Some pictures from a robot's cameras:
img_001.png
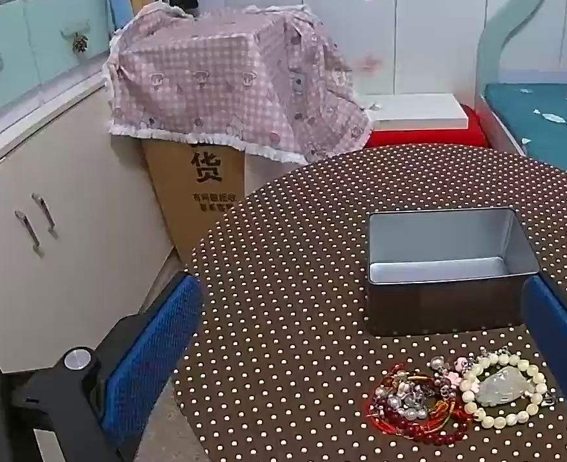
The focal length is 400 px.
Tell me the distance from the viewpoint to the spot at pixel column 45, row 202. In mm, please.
843 millimetres or so.

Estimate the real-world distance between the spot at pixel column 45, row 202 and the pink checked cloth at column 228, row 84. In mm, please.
approx 576 millimetres

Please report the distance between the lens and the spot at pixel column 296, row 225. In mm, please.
Approximately 482 millimetres.

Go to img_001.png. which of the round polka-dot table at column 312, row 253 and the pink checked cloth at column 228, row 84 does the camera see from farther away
The pink checked cloth is deeper.

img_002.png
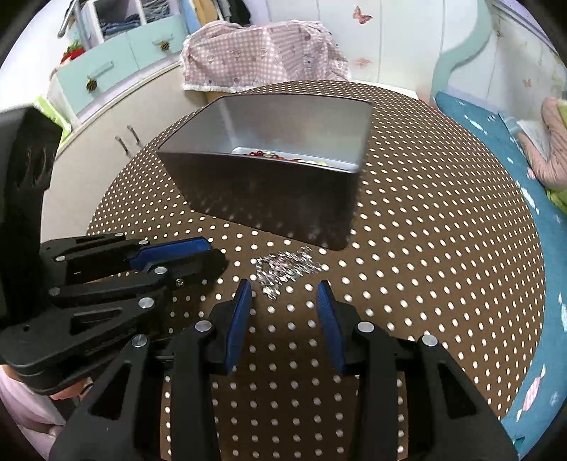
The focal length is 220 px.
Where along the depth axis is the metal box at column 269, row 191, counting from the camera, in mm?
Approximately 123 millimetres.

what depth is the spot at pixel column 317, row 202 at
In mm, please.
Roughly 114 millimetres.

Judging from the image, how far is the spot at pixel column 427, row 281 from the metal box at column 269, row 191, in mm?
They're about 119 millimetres apart.

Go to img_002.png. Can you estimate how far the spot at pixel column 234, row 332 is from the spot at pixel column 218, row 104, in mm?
Roughly 197 millimetres in a straight line.

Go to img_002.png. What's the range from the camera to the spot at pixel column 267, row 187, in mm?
Roughly 121 millimetres.

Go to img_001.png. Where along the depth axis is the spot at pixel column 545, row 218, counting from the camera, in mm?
About 408 millimetres.

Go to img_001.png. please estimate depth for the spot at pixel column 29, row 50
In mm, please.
Somewhere near 808 millimetres.

